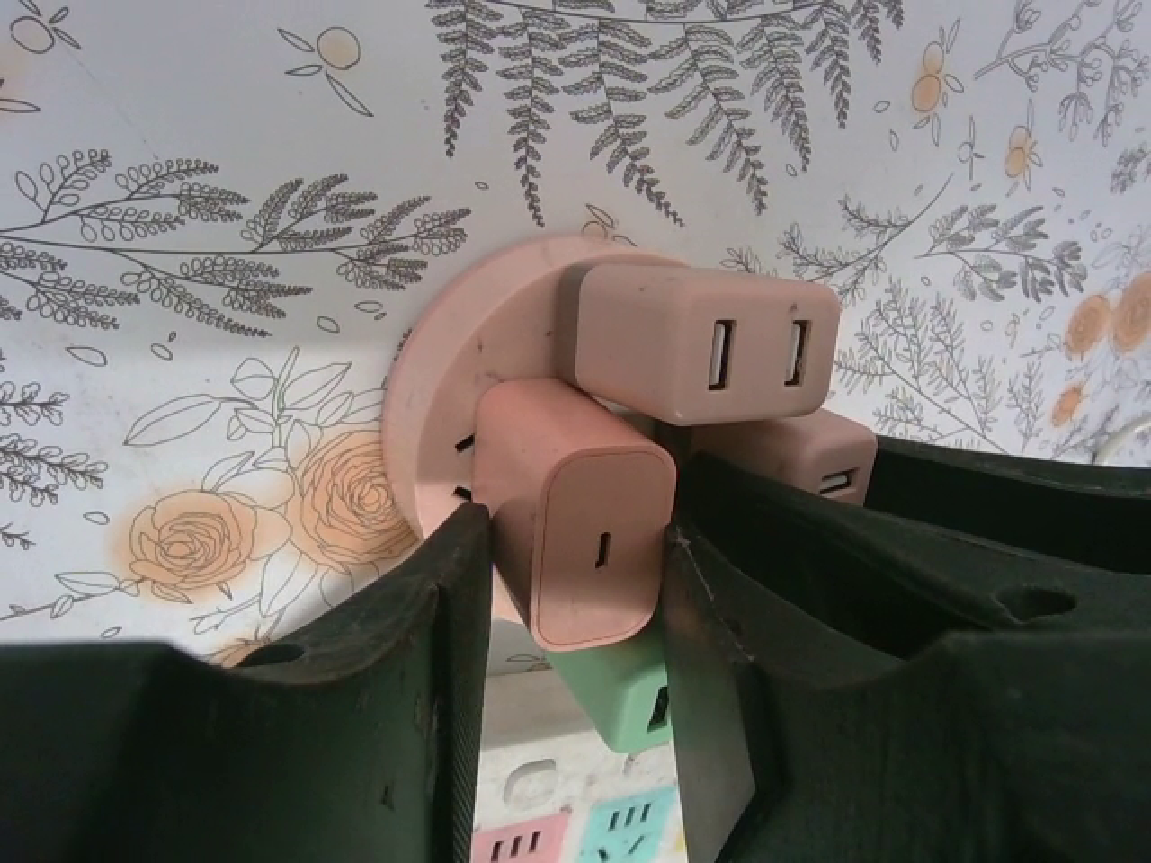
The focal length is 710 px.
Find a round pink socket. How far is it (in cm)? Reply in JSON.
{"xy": [486, 333], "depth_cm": 15.3}
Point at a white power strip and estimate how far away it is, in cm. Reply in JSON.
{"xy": [578, 800], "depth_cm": 21.6}
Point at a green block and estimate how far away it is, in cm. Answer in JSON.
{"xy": [617, 682], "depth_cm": 14.1}
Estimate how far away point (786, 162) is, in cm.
20.7
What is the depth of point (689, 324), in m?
0.119
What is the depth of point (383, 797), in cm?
6.8
